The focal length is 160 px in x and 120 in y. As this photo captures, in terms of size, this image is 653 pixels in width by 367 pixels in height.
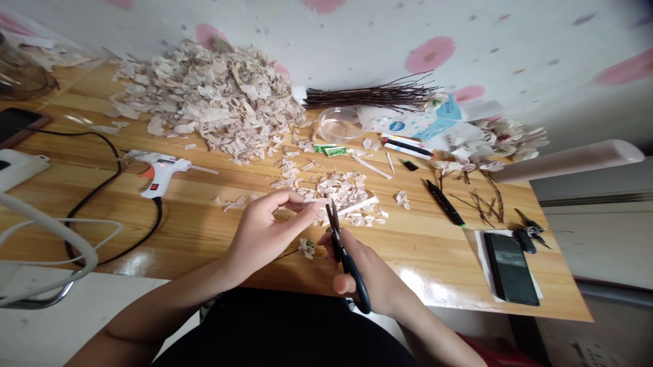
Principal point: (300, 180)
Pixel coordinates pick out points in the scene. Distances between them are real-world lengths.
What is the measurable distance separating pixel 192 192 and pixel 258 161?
0.499 ft

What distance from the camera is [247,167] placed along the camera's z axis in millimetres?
343

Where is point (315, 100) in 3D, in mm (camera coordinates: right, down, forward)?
(39, -278, 422)

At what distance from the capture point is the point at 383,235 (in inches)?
12.93

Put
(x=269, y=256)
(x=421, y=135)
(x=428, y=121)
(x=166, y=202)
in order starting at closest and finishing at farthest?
(x=269, y=256) < (x=166, y=202) < (x=428, y=121) < (x=421, y=135)

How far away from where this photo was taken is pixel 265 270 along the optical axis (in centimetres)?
26.9

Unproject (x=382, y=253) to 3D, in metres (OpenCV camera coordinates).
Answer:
(0.158, 0.188, 0.311)

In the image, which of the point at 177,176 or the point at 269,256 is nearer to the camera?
the point at 269,256

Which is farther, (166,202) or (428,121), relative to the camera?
(428,121)

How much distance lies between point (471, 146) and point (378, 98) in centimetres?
30.7

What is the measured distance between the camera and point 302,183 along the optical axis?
1.131 ft

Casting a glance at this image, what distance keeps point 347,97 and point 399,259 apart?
47.7 centimetres

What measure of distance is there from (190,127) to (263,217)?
0.332 m

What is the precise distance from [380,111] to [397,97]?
0.155 feet

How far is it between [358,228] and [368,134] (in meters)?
0.319

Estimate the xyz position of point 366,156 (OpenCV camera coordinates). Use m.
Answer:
(0.162, -0.079, 0.399)

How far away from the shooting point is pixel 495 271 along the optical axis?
13.09 inches

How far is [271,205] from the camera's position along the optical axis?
161 mm

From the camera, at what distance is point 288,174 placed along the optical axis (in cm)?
34.9

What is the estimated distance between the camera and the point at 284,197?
0.565ft

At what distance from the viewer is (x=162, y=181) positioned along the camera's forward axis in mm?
292

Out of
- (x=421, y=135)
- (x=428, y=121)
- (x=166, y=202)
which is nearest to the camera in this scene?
(x=166, y=202)

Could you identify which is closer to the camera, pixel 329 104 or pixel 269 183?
pixel 269 183
